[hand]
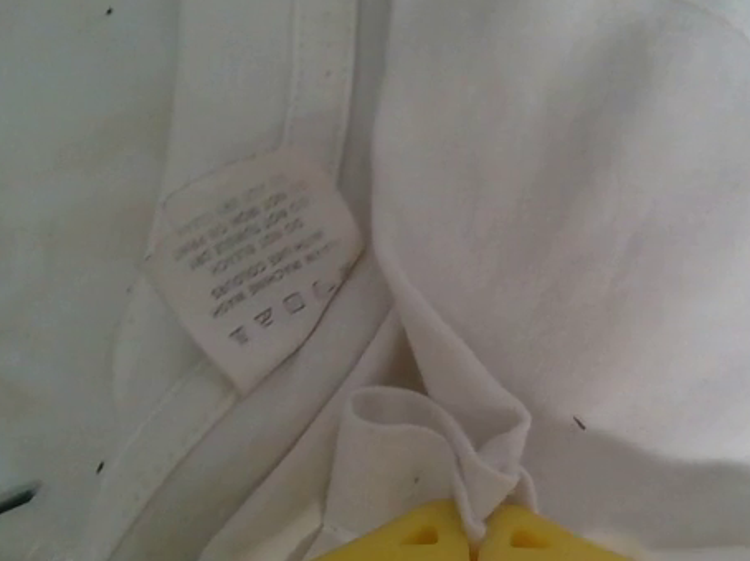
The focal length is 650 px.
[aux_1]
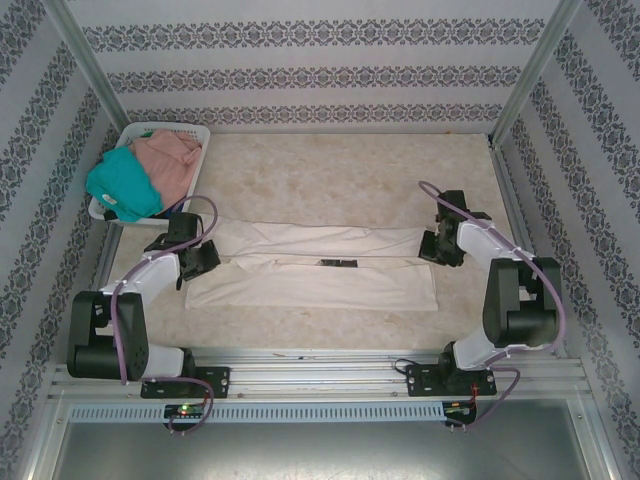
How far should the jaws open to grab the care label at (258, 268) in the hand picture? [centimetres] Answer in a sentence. It measures about 3.5cm.
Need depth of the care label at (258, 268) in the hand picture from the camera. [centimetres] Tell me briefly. Looks like 11.2cm.
